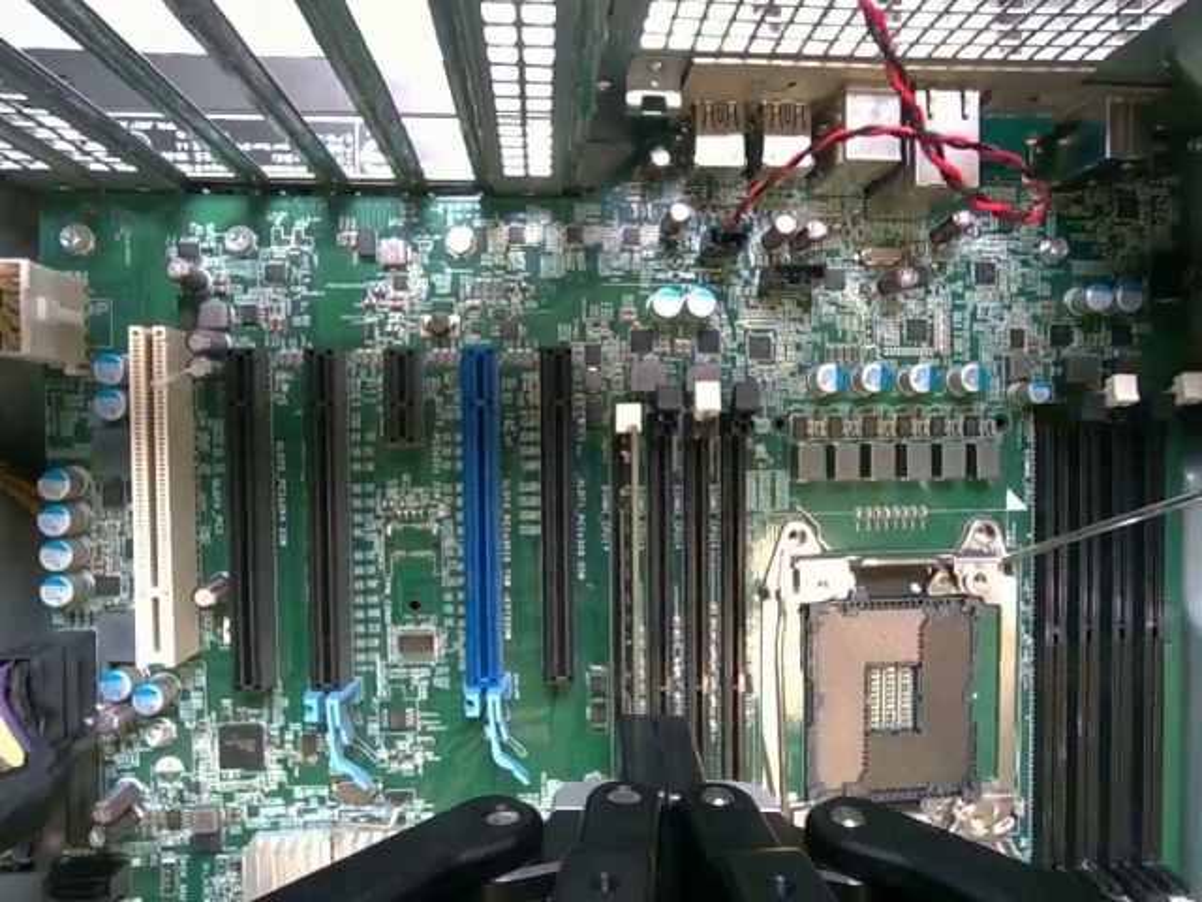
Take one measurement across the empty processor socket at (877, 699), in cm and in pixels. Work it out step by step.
True span ≈ 4.7 cm
Endpoints: (814, 699), (970, 699)
Span in pixels = 970 - 814 = 156 px
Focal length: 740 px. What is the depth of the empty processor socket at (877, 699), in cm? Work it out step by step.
Depth = focal length * true span / span in pixels = 740 * 4.7 / 156 = 22.3 cm
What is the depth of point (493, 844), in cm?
8.5
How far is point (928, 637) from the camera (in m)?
0.21
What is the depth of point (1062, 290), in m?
0.22
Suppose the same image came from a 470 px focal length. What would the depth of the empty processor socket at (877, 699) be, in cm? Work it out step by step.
Depth = focal length * true span / span in pixels = 470 * 4.7 / 156 = 14.2 cm
